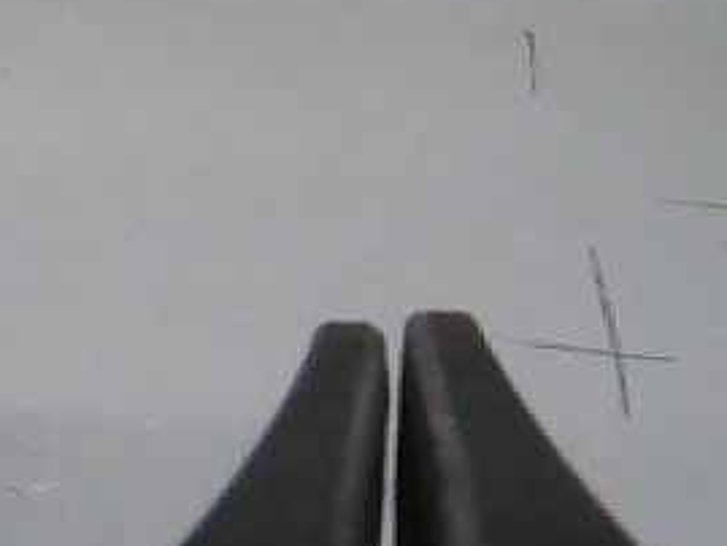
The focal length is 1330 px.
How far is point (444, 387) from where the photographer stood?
12.3cm

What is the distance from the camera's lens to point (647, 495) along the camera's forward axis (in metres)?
1.506

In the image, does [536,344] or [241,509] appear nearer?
[241,509]

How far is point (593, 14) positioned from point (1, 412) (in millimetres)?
1595

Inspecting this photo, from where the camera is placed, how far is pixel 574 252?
190.5 centimetres

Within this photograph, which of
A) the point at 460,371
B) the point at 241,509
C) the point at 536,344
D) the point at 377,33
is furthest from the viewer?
the point at 377,33

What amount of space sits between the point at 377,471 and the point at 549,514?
19 millimetres

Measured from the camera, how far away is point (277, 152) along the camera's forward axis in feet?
6.802

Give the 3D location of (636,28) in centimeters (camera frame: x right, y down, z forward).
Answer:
(54.8, -48.7, 263.2)

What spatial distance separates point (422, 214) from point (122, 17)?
0.828m

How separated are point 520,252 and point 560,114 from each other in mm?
469

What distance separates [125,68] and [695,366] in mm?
1097

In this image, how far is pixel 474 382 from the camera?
12.8 cm

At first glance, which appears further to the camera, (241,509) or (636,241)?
(636,241)

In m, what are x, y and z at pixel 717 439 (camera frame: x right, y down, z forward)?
(0.412, 0.191, 1.597)

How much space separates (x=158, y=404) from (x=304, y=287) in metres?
0.292

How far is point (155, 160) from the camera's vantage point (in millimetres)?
2013

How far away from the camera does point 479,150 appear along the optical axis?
214.4cm

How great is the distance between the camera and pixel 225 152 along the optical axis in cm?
205.8

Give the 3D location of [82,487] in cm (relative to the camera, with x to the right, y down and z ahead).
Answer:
(-29.0, 21.8, 144.1)

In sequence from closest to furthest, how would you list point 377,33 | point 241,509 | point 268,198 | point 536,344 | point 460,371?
point 241,509 < point 460,371 < point 536,344 < point 268,198 < point 377,33

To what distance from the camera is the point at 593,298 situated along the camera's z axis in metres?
1.816
